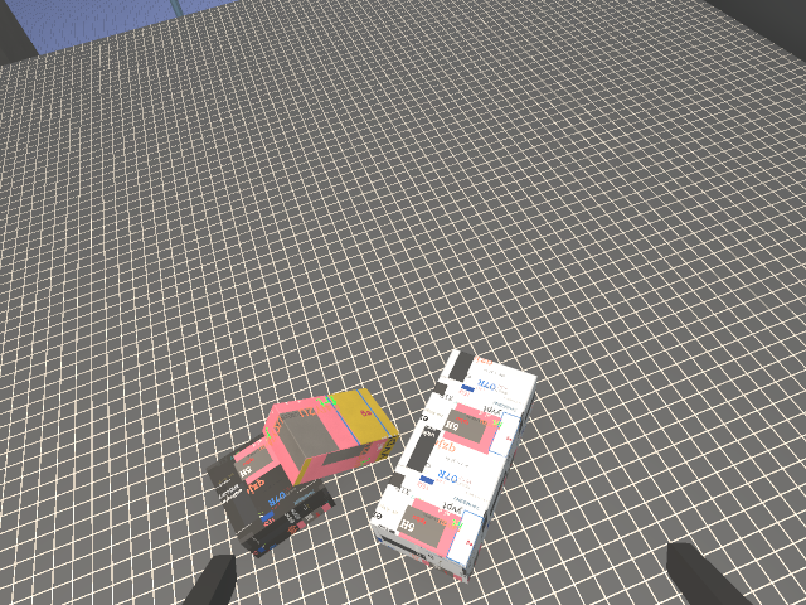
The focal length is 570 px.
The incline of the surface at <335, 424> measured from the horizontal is 37 degrees.
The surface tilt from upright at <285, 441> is 37 degrees.
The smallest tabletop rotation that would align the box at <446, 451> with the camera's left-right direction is 65 degrees.
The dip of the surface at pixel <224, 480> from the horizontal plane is 0 degrees.
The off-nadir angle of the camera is 38 degrees.
